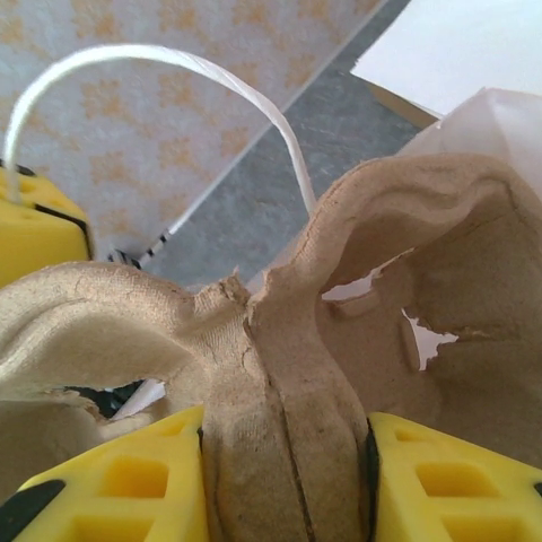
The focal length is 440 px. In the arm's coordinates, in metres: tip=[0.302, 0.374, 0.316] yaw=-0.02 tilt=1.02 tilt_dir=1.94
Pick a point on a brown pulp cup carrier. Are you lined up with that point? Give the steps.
Brown pulp cup carrier: at (440, 283)
Spot straight below the gripper: (299, 433)
Gap right in the picture ~ 0.023 m
Gap up in the picture ~ 0.046 m
Picture right, in the arm's axes = (cos(yaw), sin(yaw)) = (cos(-0.02), sin(-0.02)) = (1.000, -0.020)
Picture up, in the arm's axes = (-sin(yaw), cos(yaw)) = (0.020, 1.000)
Move = gap right * picture right + gap up * picture up = 0.023 * (1.000, -0.020) + 0.046 * (0.020, 1.000) = (0.024, 0.046) m
New position = tip + move = (0.302, 0.374) + (0.024, 0.046) = (0.326, 0.420) m
Length of the move = sqrt(0.024**2 + 0.046**2) = 0.052 m
Lined up (within 0.02 m)? 0.052 >= 0.02, so no
